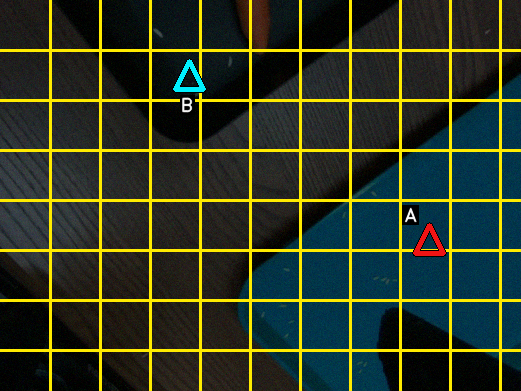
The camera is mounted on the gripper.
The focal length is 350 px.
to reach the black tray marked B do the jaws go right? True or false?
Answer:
false
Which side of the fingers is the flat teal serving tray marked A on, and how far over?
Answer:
The left/right displacement of the flat teal serving tray marked A relative to the tool tip is 18.1 centimeters to the right.
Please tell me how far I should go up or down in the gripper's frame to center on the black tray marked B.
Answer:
In the end effector's frame, the black tray marked B's up/down displacement from the approach line is 4.4 centimeters up.
